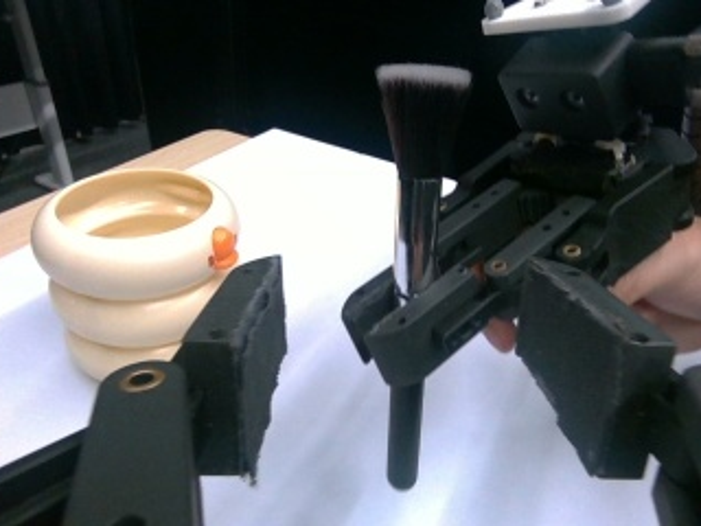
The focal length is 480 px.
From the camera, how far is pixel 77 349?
0.863ft

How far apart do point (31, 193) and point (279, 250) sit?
169.3 centimetres

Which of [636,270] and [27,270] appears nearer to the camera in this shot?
[636,270]

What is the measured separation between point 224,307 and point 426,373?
8.5 cm

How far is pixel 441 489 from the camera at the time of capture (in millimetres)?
242

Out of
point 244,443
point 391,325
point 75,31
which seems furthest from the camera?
point 75,31

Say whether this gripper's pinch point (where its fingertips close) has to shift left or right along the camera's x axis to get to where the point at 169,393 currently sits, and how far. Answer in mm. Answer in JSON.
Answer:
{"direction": "left", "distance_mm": 37}

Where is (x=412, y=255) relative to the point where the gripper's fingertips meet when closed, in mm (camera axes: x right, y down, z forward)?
(7, -10, 30)

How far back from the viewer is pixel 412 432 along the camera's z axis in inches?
6.54

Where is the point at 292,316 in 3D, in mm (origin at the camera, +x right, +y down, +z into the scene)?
(-41, 38, 338)

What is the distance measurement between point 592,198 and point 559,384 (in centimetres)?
10.2

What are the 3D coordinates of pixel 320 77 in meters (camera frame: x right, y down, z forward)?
(-0.065, -0.412, 1.059)

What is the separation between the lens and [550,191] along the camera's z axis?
0.588 feet

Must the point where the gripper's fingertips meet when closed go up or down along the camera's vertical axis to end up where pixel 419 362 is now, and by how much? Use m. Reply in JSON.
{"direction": "down", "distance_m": 0.023}

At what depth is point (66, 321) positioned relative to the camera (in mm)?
250

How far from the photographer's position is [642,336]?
7.0cm

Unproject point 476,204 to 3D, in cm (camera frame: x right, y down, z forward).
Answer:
(5.0, -2.3, 18.7)

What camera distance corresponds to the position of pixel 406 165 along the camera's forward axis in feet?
0.433

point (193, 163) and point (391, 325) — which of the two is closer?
point (391, 325)

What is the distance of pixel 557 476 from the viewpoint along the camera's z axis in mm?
254

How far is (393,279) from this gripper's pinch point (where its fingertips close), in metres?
0.046

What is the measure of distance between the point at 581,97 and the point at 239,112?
4.075ft

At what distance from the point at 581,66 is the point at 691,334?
0.139 meters

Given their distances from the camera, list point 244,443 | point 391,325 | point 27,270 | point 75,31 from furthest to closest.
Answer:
1. point 75,31
2. point 27,270
3. point 391,325
4. point 244,443

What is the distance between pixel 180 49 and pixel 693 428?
58.28 inches

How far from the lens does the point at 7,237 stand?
1.377 feet

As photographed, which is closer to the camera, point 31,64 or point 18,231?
point 18,231
